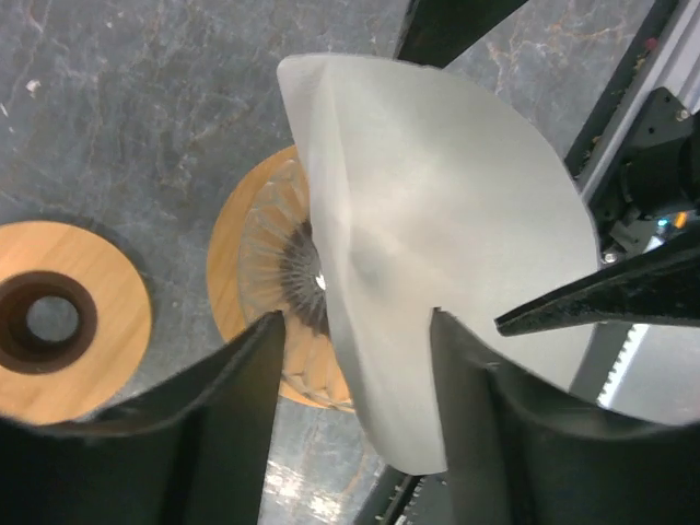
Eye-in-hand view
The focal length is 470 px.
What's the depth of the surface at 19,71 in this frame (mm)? around 306 millimetres
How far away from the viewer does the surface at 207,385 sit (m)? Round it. around 0.09 metres
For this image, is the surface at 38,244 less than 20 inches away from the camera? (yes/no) yes
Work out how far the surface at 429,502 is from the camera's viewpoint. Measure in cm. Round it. around 37 centimetres
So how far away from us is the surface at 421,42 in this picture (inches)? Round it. around 5 inches
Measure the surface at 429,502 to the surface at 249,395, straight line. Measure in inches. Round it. around 13 inches
